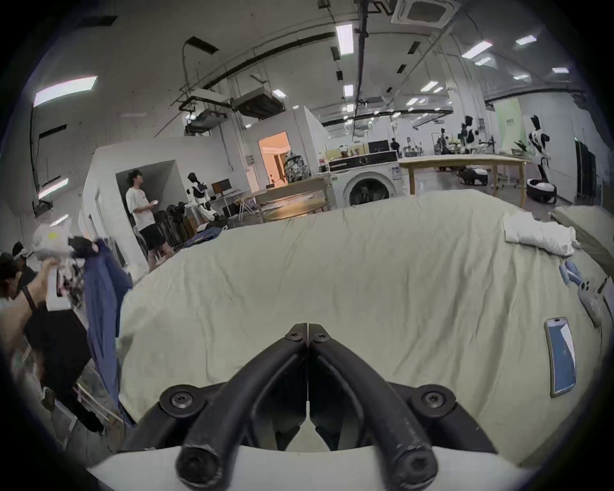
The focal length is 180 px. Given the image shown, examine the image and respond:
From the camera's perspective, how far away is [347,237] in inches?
24.95

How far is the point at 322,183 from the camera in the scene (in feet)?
5.220

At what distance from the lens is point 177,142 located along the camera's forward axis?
12.807ft

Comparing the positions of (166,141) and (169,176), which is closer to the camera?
(166,141)

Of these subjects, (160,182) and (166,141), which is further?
(160,182)

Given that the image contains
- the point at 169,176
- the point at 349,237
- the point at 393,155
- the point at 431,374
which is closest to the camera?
the point at 431,374

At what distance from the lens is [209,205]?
3722 mm

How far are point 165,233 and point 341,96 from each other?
28.965ft

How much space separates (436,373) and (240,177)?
22.243 ft

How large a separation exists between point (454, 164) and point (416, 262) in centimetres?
143.7

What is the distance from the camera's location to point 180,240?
172.41 inches

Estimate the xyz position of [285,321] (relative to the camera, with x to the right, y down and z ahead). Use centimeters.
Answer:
(-4.5, 15.8, 35.7)

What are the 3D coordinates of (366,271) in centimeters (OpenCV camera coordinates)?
(14.7, 6.4, 43.0)

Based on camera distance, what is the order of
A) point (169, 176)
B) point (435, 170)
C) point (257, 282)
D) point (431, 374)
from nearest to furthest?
1. point (431, 374)
2. point (257, 282)
3. point (169, 176)
4. point (435, 170)

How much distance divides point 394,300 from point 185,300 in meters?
0.612

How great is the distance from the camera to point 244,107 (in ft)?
14.015

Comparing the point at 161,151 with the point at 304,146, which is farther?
the point at 304,146

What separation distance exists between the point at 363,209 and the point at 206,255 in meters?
0.829

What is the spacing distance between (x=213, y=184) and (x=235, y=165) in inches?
52.11

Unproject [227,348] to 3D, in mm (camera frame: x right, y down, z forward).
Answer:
(-162, 210, 312)

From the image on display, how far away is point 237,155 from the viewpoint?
5606mm

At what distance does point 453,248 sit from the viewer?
389mm

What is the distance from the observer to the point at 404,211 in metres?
0.718
